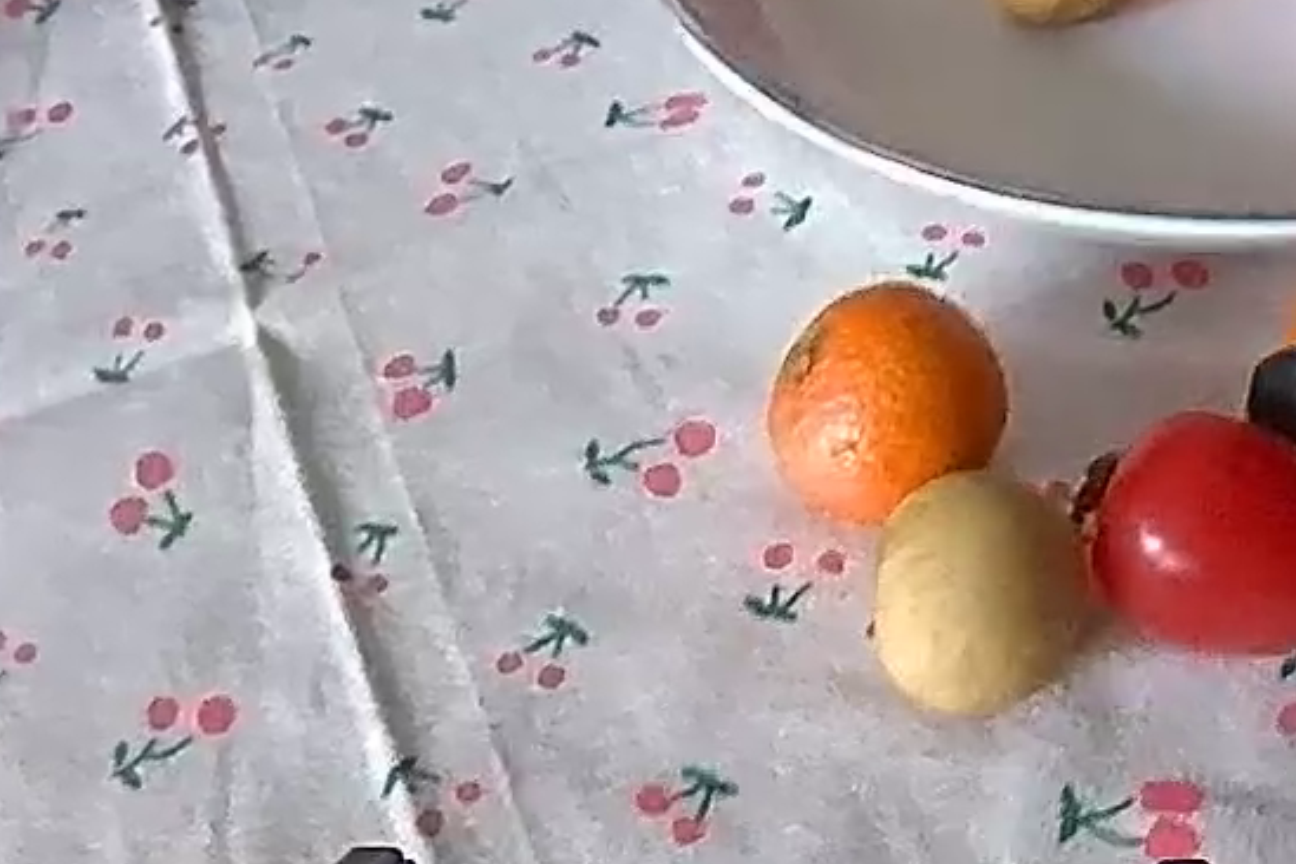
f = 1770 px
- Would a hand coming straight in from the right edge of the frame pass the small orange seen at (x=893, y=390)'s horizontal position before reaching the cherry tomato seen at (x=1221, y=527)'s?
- no
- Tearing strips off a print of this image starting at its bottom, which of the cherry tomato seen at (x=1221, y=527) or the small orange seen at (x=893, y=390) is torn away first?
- the cherry tomato
